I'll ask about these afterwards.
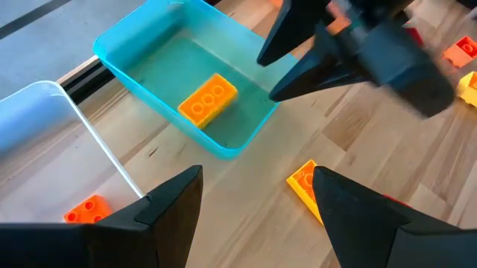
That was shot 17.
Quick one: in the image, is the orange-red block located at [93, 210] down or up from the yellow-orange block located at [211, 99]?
down
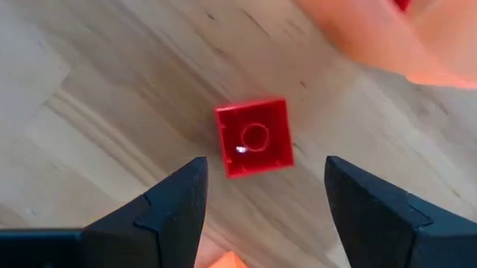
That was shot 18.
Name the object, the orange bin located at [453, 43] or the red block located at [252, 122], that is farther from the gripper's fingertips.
the orange bin
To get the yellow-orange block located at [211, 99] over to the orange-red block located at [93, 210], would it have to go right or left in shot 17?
left
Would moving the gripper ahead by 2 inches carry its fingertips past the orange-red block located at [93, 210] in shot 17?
no
